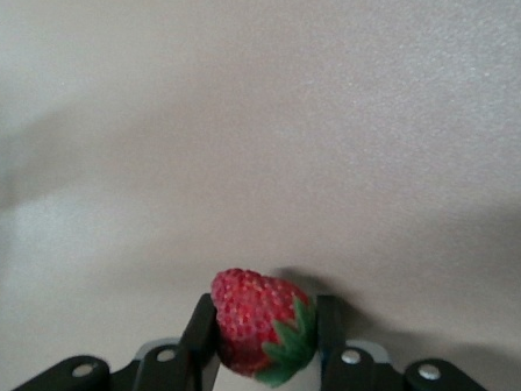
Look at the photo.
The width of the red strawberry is 29 millimeters.
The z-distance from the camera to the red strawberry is 135 millimeters.
